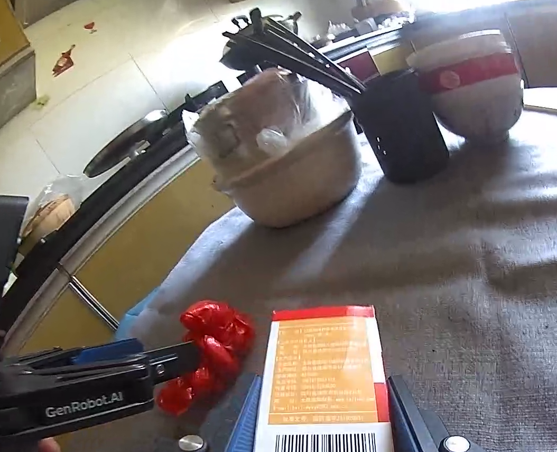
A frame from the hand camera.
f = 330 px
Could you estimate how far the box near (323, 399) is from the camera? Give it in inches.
3.6
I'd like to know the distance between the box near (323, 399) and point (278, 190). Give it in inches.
9.6
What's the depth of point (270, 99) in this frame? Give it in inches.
11.6
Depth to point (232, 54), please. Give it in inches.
39.4
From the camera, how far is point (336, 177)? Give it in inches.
12.7
